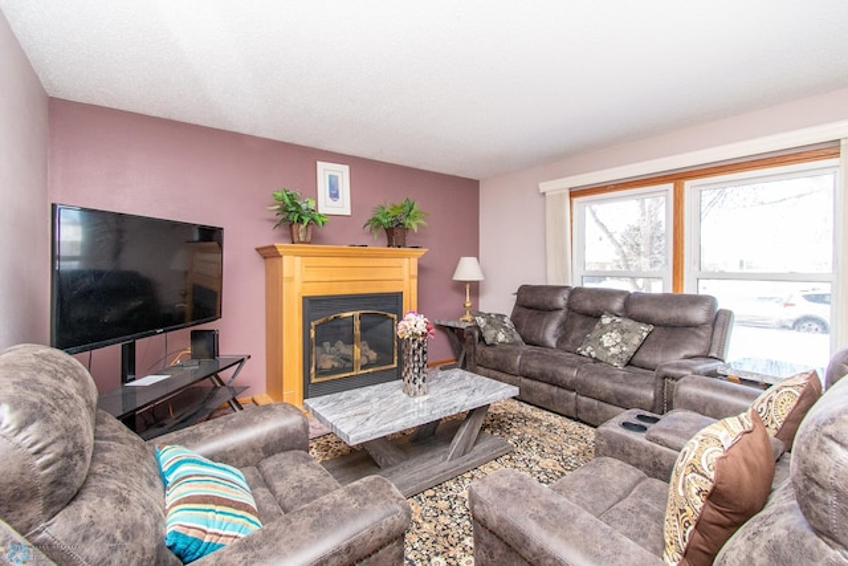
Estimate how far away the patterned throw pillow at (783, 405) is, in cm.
132.9
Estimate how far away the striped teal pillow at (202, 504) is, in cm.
105.1
